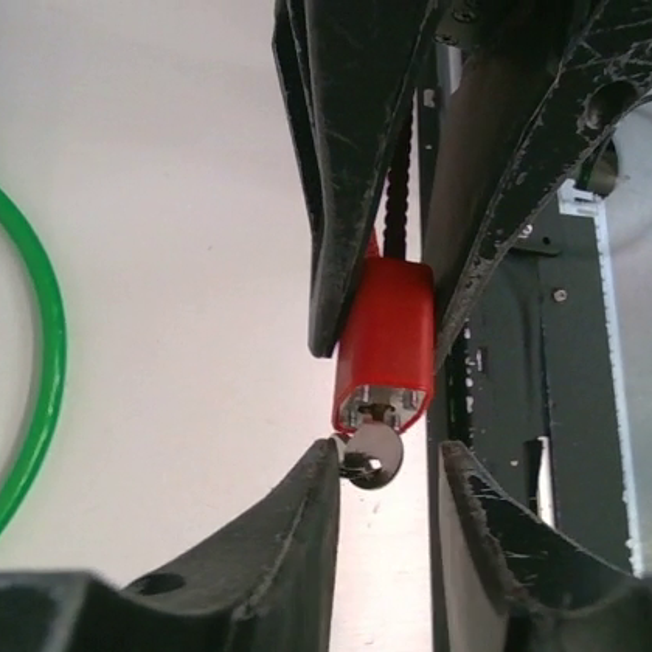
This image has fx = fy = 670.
longest dimension the red lock It's about 3.5 centimeters long.
Would a ruler show the red lock as wider than 4 centimeters? Yes or no? No
Need depth of the red lock from the camera. Maybe 13.6 centimeters.
